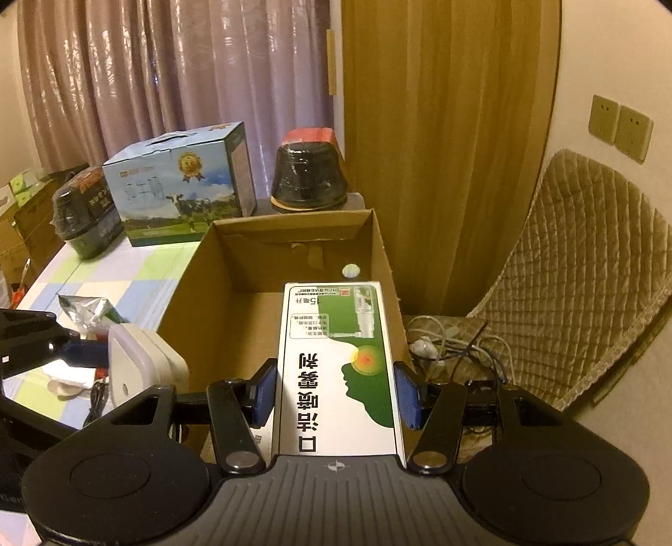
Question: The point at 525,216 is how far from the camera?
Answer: 30.5 in

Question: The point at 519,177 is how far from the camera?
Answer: 27.8 in

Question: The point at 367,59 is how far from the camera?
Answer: 21.4 in

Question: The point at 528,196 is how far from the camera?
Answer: 29.0 in

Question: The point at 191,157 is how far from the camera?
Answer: 19.4 in

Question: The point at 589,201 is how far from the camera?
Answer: 18.3 in

